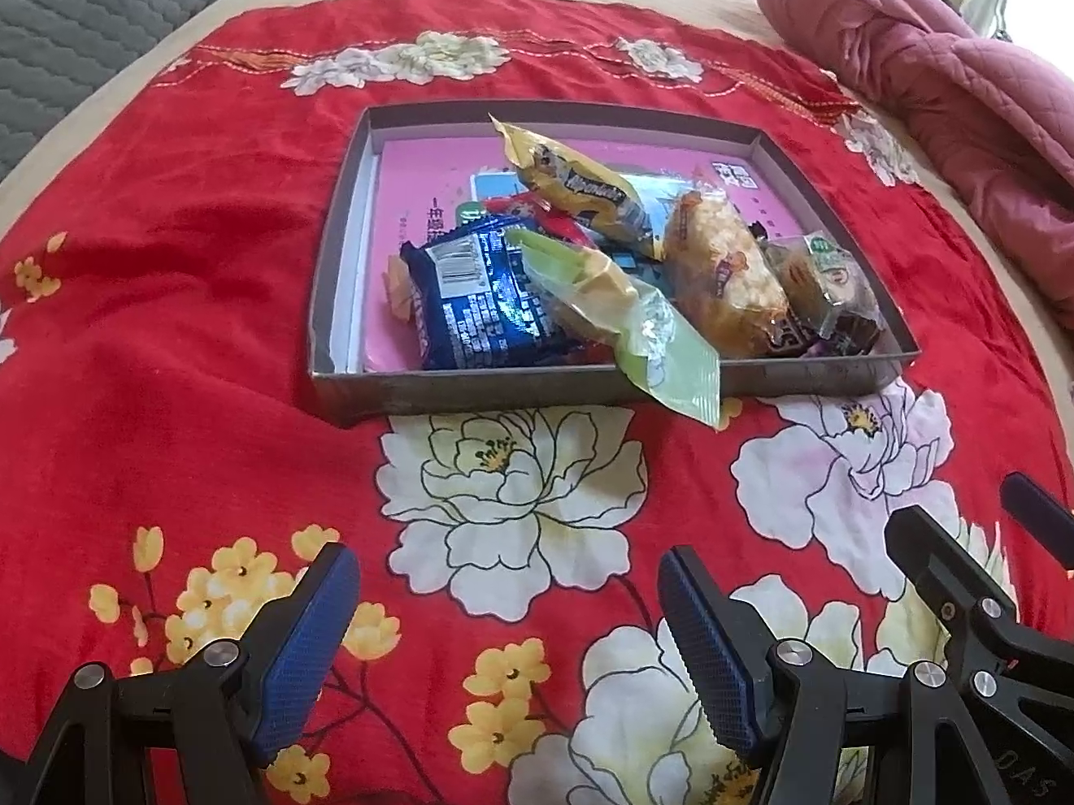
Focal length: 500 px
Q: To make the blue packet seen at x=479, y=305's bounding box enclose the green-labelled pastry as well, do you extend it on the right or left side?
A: right
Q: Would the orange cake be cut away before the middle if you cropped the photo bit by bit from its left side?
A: no
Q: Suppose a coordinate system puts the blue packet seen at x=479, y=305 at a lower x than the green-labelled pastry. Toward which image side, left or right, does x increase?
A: right
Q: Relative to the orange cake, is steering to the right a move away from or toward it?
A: toward
